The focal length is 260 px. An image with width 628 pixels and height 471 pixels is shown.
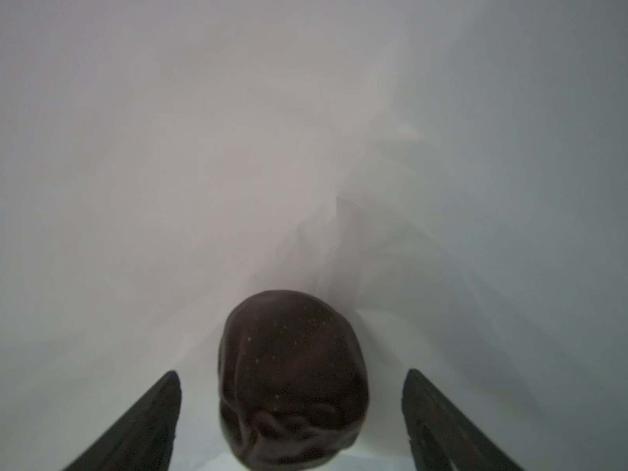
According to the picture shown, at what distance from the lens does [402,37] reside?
0.145 metres

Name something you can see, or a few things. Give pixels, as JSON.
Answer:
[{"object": "dark purple-brown fruit", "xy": [290, 380]}]

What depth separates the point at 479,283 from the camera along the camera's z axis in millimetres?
115

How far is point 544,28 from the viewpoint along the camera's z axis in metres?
0.121

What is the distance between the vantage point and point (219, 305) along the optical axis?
0.540 feet

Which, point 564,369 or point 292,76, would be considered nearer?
point 564,369

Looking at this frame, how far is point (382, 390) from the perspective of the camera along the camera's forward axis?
123 millimetres

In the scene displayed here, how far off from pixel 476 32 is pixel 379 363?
0.153 metres

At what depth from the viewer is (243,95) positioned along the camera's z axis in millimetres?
186

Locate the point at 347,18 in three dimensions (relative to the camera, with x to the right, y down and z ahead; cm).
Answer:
(1.9, -12.3, 16.1)

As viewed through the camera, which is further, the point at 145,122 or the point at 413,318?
the point at 145,122

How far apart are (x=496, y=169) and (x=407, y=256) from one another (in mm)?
50

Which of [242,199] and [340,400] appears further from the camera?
[242,199]

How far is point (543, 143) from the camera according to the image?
0.376 feet

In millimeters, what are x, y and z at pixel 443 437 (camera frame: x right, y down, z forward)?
(34, 50, 74)

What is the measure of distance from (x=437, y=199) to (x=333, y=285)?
6.2 centimetres

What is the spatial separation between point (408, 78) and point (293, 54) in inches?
3.11

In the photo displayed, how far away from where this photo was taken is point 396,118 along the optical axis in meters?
0.139
